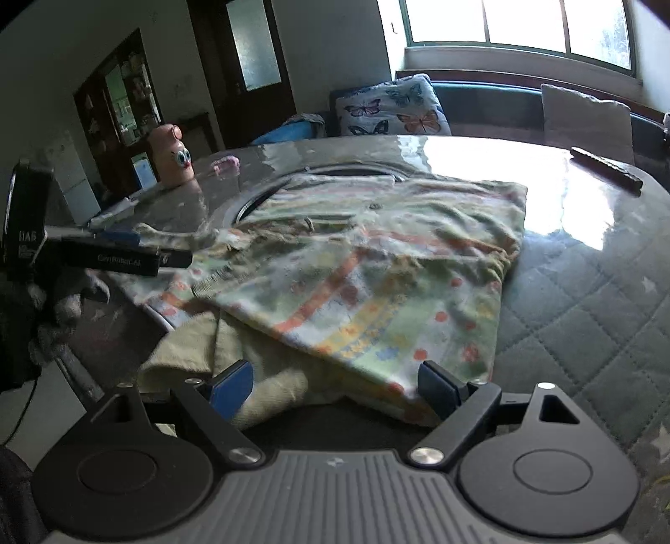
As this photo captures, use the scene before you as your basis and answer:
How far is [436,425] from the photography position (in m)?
0.142

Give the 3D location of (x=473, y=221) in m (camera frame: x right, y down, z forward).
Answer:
(0.137, -0.067, 0.280)

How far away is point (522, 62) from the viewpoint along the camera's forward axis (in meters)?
1.569

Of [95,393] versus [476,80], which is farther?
[476,80]

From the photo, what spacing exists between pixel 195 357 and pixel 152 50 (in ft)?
11.830

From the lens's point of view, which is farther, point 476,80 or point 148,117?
point 148,117

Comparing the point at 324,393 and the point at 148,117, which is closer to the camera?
the point at 324,393

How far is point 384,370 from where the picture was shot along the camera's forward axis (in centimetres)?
16.1

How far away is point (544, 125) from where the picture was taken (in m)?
1.300

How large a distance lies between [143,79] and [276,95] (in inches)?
76.47

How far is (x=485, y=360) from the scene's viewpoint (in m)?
0.156

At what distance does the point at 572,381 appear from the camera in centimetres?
13.9

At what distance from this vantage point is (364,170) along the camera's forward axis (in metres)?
0.460

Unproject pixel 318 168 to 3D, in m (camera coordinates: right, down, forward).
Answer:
(-0.028, -0.209, 0.508)

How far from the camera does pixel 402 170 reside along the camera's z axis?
42.8 centimetres

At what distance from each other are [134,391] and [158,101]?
3622mm

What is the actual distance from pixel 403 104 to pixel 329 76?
714mm

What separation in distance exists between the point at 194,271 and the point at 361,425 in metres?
0.226

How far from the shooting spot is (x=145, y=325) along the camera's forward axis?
25.1cm

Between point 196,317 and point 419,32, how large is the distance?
2861 mm

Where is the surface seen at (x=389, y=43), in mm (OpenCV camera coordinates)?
(373, -1659, 1592)

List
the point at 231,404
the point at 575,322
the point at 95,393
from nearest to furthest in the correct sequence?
the point at 231,404 → the point at 575,322 → the point at 95,393

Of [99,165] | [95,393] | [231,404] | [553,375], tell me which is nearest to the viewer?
[231,404]
